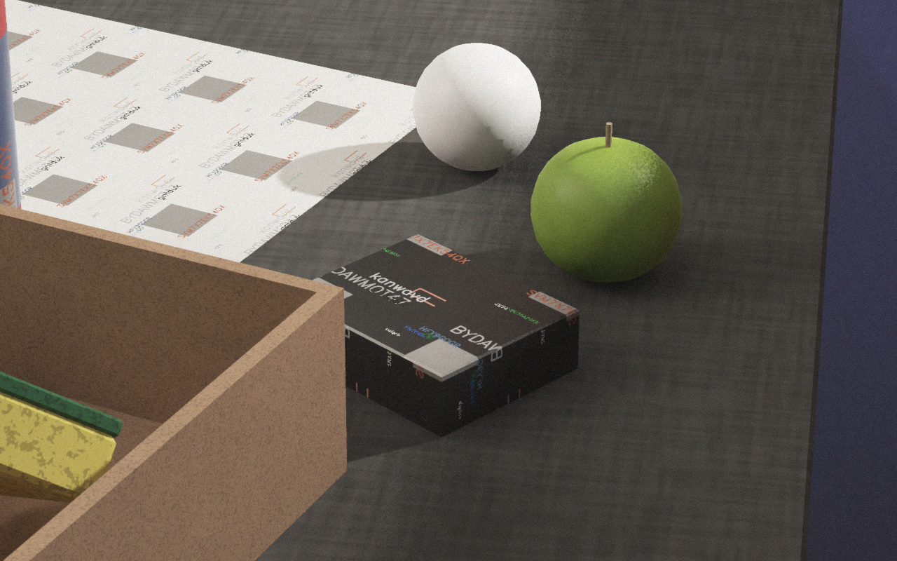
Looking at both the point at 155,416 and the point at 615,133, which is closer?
the point at 155,416

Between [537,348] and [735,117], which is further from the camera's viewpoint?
[735,117]

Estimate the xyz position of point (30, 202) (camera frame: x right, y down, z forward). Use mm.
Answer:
(-182, -34, 1173)

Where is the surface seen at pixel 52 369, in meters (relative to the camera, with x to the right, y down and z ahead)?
(-0.149, 0.034, 1.017)

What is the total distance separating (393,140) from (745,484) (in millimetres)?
321

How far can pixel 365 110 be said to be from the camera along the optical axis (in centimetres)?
126.0

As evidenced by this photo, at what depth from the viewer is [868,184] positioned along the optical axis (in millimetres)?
2822

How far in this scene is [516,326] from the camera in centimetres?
102.0

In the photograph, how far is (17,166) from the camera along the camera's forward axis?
1074mm

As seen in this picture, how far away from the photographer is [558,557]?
93.0cm

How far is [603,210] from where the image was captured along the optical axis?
3.523 ft

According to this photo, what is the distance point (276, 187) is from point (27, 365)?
199mm

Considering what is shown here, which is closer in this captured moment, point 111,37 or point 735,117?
point 735,117

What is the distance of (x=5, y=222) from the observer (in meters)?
0.996

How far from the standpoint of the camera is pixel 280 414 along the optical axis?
921 mm

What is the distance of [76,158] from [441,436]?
0.961 feet

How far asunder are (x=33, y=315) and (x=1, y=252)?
0.027m
